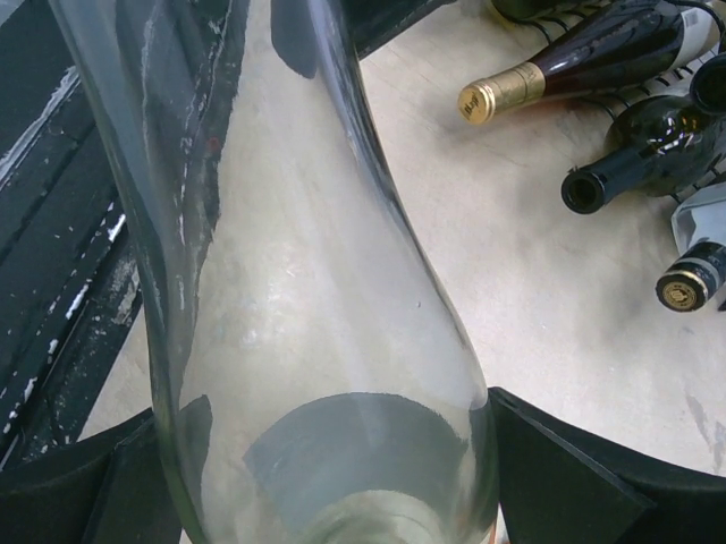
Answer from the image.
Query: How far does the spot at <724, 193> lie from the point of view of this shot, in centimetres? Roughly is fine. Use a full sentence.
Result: Relative to the camera, the spot at <724, 193> sits at a depth of 37 centimetres.
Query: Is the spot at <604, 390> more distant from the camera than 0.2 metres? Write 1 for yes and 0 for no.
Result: 1
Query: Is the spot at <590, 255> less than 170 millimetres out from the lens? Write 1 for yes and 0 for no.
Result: 0
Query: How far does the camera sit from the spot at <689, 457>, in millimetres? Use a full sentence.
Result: In this image, the depth of the spot at <689, 457> is roughly 333 millimetres.
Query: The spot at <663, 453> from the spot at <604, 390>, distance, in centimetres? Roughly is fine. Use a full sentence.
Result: The distance of the spot at <663, 453> from the spot at <604, 390> is about 6 centimetres.
